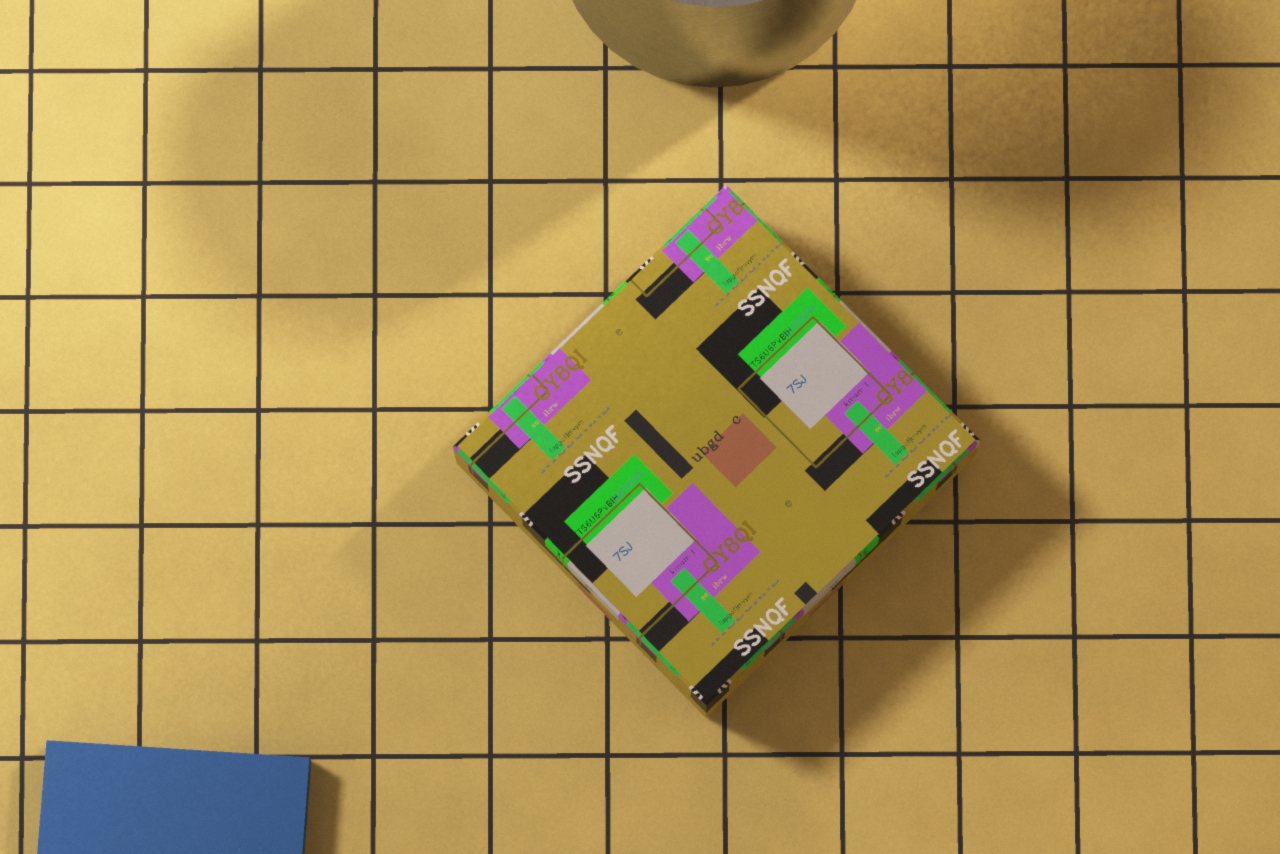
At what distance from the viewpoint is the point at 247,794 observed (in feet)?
4.17

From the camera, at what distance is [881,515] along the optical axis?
4.140 feet

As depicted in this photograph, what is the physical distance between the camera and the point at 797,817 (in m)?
1.28

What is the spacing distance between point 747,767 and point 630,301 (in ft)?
0.36

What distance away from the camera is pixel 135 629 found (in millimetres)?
1286

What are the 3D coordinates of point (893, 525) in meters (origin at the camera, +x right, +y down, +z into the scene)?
(0.056, 0.022, 1.264)

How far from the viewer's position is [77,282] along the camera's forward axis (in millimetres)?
1298

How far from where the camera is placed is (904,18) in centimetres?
130.7

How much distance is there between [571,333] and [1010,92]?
0.395ft

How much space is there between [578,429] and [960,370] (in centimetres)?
9.3

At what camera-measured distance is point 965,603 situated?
4.219 ft

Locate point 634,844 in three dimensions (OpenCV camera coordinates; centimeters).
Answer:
(-0.1, 9.4, 127.8)

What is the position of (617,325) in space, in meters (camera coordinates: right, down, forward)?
(-0.005, -0.023, 1.269)

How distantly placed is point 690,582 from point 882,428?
0.181 feet

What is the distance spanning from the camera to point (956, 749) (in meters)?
1.28

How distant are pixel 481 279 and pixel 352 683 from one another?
3.83 inches

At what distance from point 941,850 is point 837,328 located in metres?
0.12

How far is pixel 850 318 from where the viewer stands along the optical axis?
1.27 m
